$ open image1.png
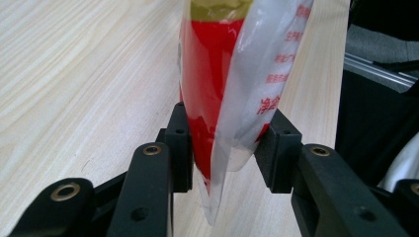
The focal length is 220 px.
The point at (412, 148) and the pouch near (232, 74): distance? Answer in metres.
0.289
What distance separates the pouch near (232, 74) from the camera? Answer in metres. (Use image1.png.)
0.069
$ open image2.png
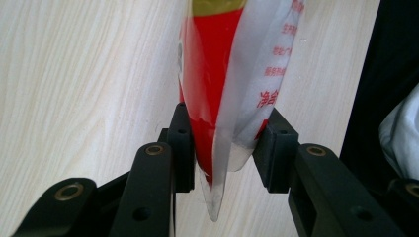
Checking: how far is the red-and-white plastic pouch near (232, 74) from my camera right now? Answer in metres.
0.069
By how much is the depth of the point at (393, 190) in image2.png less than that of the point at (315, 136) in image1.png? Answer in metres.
0.130
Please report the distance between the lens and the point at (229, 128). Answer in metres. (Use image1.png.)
0.077
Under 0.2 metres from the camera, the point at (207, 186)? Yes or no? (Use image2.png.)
yes
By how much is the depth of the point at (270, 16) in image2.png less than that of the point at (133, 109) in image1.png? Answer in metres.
0.126
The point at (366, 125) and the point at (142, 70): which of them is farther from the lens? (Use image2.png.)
point at (366, 125)
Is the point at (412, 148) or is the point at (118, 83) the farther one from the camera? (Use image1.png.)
point at (412, 148)
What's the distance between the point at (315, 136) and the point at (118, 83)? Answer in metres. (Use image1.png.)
0.187
